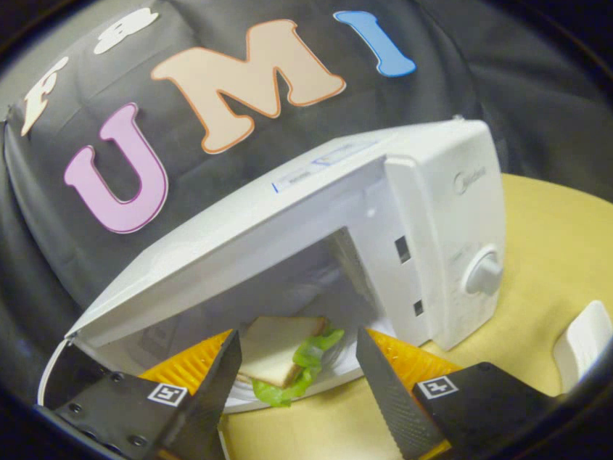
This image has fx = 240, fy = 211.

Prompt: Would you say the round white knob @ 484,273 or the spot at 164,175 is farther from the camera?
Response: spot at 164,175

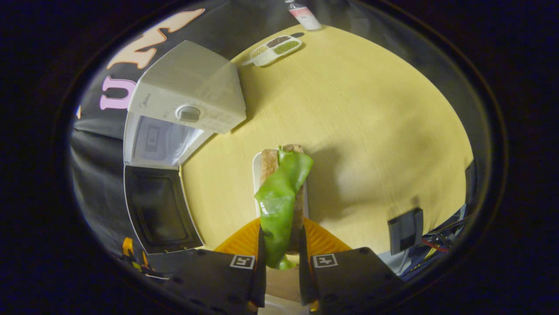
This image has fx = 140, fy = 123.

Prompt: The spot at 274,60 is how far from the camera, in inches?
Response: 10.9

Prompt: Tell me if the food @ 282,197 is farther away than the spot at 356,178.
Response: No

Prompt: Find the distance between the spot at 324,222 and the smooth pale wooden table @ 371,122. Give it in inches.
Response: 7.5

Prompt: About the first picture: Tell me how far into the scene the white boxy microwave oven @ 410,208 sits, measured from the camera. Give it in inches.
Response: 5.1

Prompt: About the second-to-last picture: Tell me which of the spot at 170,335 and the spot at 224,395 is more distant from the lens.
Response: spot at 170,335

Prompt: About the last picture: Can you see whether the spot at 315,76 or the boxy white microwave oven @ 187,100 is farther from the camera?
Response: spot at 315,76

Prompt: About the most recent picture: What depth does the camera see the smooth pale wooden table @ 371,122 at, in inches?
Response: 6.8

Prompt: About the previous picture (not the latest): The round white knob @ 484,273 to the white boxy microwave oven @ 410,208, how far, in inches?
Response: 3.5

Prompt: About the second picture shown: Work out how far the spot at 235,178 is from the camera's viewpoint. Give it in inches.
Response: 11.9

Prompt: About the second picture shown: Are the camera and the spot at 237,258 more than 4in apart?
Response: No

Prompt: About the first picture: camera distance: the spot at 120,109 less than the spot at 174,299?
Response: No

